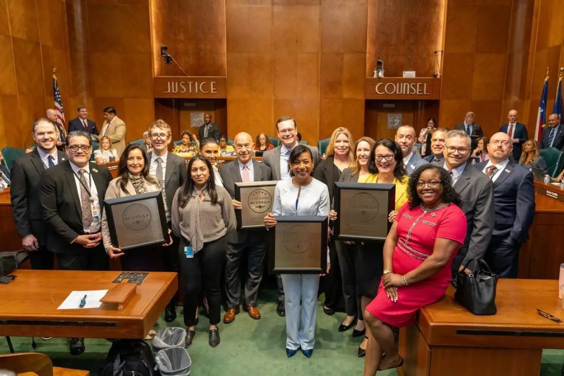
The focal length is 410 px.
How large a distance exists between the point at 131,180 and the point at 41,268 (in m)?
1.18

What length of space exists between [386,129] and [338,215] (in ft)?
30.8

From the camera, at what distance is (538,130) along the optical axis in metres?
9.05

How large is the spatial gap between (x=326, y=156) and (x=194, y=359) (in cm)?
210

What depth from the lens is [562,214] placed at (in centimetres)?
398

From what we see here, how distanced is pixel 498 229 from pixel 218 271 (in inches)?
89.6

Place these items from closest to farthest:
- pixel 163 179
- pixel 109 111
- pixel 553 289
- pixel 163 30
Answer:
pixel 553 289
pixel 163 179
pixel 109 111
pixel 163 30

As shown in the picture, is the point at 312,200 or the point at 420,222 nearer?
the point at 420,222

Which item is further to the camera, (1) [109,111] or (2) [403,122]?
(2) [403,122]

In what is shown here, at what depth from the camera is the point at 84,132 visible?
10.5 ft

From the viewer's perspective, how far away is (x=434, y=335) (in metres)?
2.28

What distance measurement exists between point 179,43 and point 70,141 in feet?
31.0

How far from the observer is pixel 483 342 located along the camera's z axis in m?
2.28

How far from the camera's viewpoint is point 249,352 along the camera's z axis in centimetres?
333

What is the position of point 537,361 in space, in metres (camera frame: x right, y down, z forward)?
(1.45, 0.98, 2.33)

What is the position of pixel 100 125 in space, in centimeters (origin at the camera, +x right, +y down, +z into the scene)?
(-510, -176, 1153)

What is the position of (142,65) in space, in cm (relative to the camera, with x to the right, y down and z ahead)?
(-374, -329, 1102)

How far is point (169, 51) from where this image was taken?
11.7 metres

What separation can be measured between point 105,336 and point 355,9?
10117 mm

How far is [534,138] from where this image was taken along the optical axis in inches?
373

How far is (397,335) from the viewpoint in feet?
11.5

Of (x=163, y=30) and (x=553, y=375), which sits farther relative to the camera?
(x=163, y=30)

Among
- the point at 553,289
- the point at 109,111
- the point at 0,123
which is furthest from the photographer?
the point at 109,111
